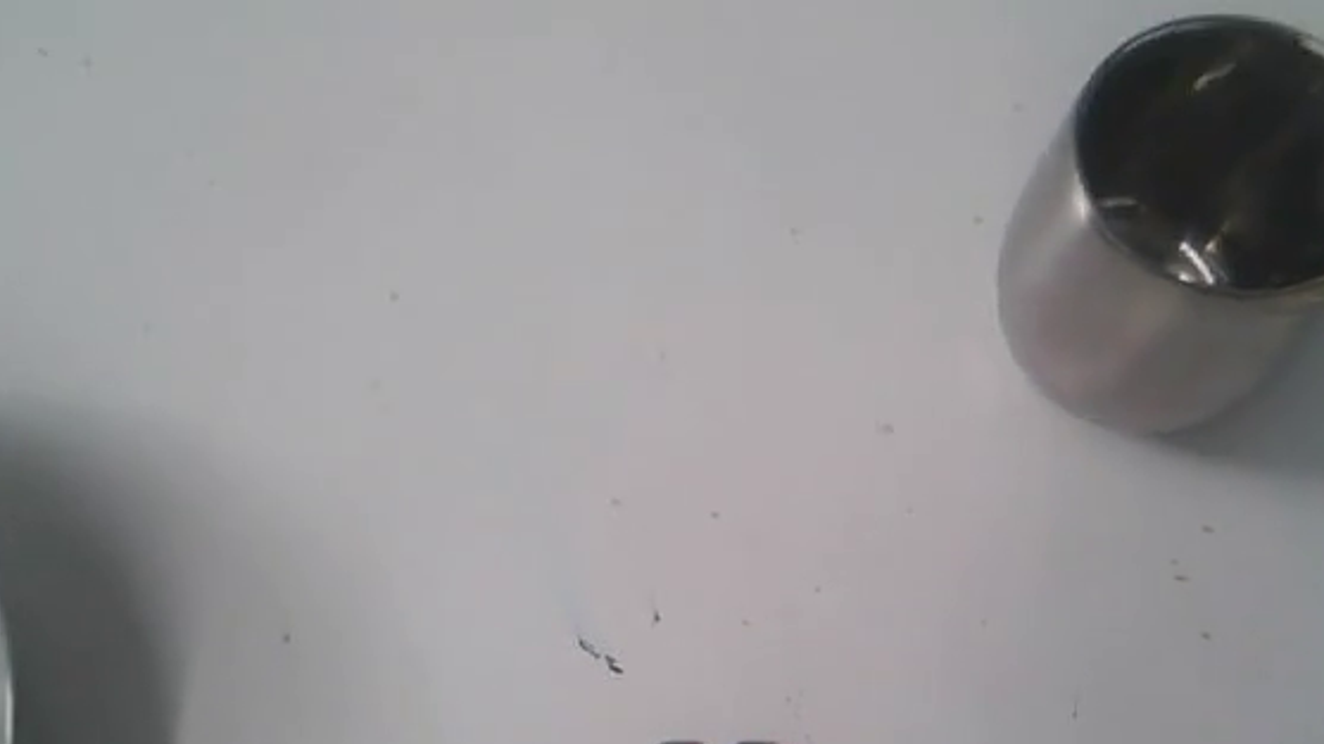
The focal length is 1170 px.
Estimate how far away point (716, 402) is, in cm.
30.9
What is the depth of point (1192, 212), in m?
0.29
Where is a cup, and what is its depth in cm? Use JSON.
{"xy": [1213, 191], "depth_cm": 28.0}
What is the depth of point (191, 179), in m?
0.34
